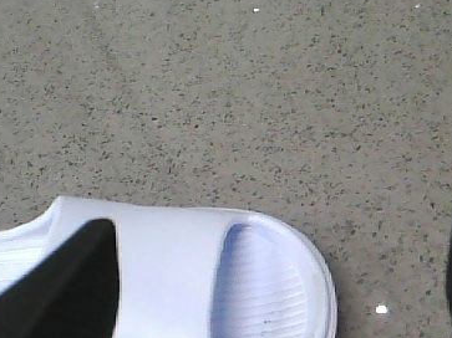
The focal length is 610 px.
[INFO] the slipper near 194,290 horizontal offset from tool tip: left by 4 cm
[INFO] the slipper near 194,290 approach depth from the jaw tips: 11 cm
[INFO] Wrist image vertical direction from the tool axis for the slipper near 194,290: down
